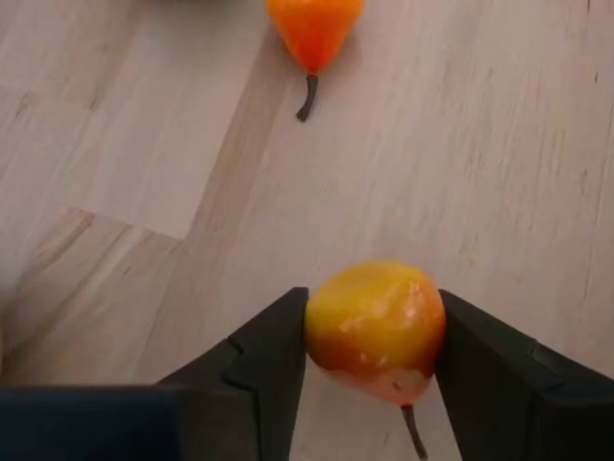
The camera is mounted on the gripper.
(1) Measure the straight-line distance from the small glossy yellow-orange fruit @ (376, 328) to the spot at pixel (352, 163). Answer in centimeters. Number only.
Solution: 6.8
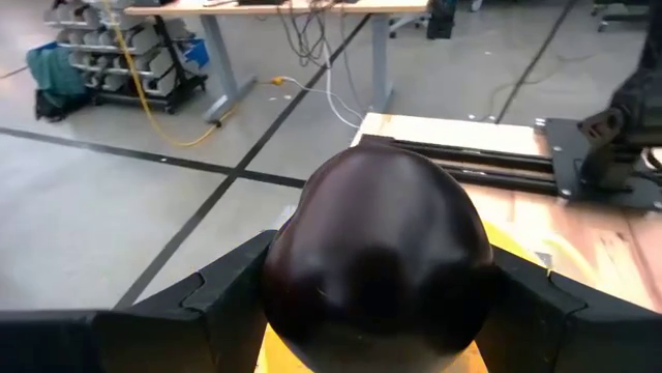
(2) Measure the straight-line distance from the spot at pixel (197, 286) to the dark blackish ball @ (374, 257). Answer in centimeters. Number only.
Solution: 3.7
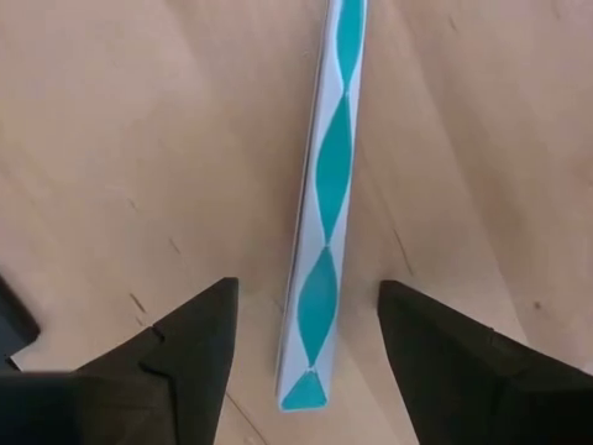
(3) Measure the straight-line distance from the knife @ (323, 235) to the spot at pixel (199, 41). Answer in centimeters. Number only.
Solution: 5.4
